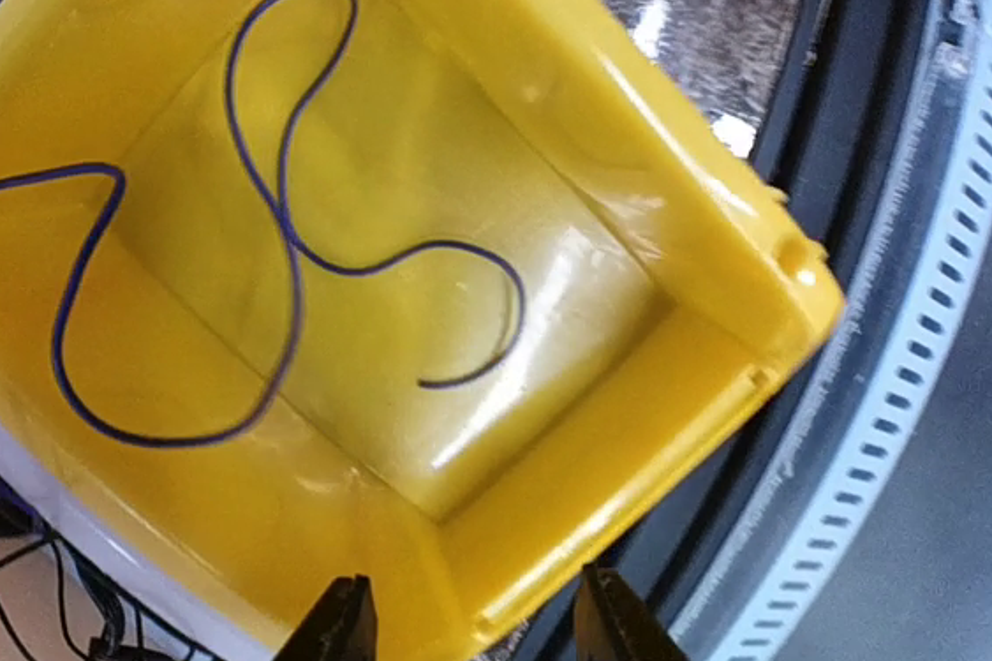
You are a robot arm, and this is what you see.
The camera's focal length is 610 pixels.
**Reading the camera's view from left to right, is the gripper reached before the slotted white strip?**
Yes.

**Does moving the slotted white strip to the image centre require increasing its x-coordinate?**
No.

